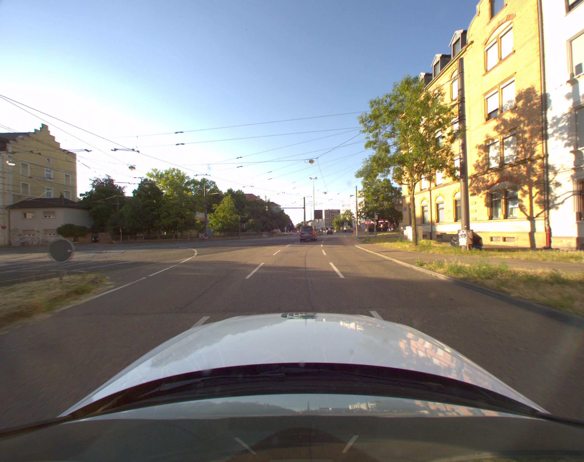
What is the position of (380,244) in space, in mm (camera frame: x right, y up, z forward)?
(6773, -1136, 17497)

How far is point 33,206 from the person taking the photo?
37.1 m

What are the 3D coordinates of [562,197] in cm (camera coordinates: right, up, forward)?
(1407, 165, 1152)

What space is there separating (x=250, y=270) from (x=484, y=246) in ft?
46.6

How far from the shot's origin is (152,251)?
1751cm

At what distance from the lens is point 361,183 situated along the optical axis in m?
17.6

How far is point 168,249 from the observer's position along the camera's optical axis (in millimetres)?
18700

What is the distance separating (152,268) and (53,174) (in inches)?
2276

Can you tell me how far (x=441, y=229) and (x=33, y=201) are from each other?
63.6 m

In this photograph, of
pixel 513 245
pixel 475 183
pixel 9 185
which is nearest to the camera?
pixel 513 245

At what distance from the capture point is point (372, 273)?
7.24 metres

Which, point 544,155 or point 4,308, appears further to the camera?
point 544,155

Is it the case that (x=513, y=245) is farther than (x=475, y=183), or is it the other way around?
(x=475, y=183)

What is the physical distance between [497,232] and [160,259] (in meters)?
21.2

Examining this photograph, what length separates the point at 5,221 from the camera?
37.1m

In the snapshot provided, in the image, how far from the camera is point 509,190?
14.7 metres

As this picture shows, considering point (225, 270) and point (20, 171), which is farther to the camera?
point (20, 171)

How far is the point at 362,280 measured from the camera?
626 cm

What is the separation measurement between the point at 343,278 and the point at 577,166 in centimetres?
1399

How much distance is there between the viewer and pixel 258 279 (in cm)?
661

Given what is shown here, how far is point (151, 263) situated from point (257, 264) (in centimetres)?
506

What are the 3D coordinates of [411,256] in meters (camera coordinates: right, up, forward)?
(5.40, -1.24, 10.17)

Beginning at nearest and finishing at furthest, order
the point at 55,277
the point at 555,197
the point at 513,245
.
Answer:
the point at 55,277
the point at 555,197
the point at 513,245
